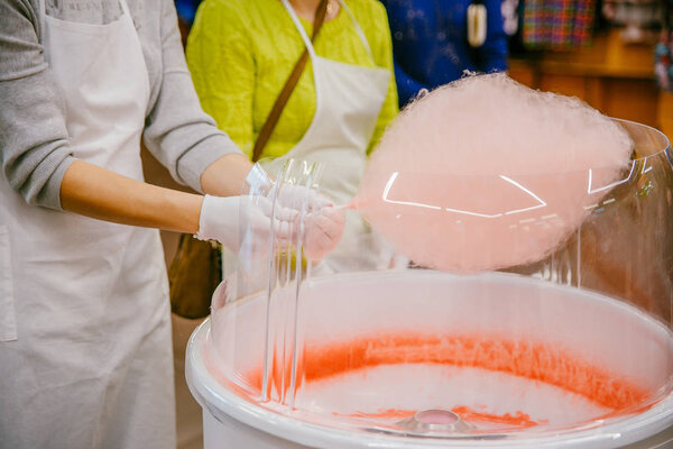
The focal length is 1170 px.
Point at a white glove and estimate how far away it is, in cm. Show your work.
Pixel: (251, 216)
Endpoints: (199, 219), (293, 227)
Span in the image = sqrt((293 - 199)^2 + (227 - 219)^2) = 94 px
Real span ≈ 12.1 cm
Distance = focal length * real span / span in the image = 1170 * 12.1 / 94 = 150.6 cm
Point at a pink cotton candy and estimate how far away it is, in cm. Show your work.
Pixel: (490, 173)
Endpoints: (353, 202), (632, 141)
Span in the image = sqrt((632 - 353)^2 + (202 - 141)^2) = 286 px
Real span ≈ 34.4 cm
Distance = focal length * real span / span in the image = 1170 * 34.4 / 286 = 140.7 cm
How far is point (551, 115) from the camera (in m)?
1.449
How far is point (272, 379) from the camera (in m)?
1.378
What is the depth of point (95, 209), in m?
1.592
